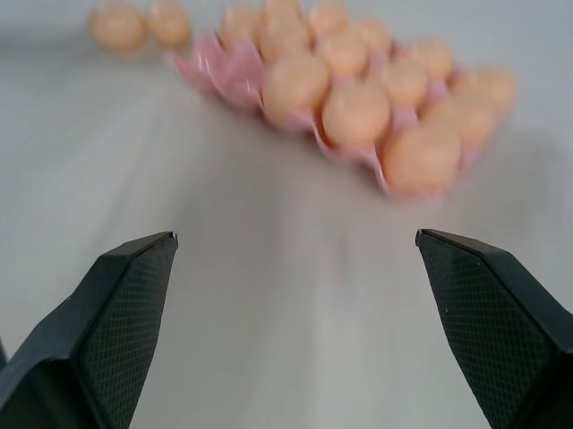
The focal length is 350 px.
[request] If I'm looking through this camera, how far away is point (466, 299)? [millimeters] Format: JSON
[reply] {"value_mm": 77}
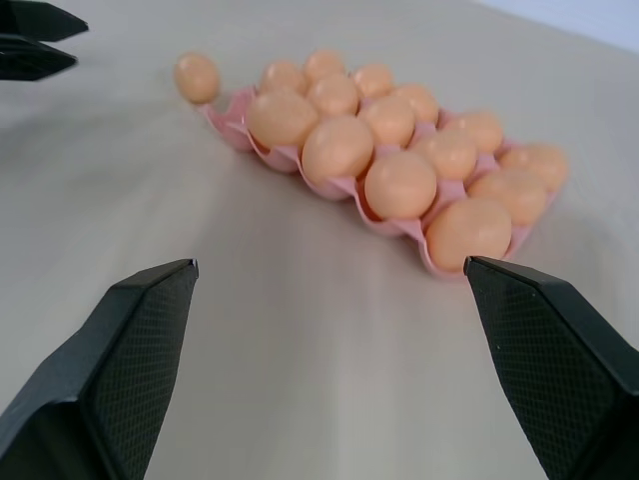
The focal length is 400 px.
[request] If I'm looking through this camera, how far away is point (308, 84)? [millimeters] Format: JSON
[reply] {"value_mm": 304}
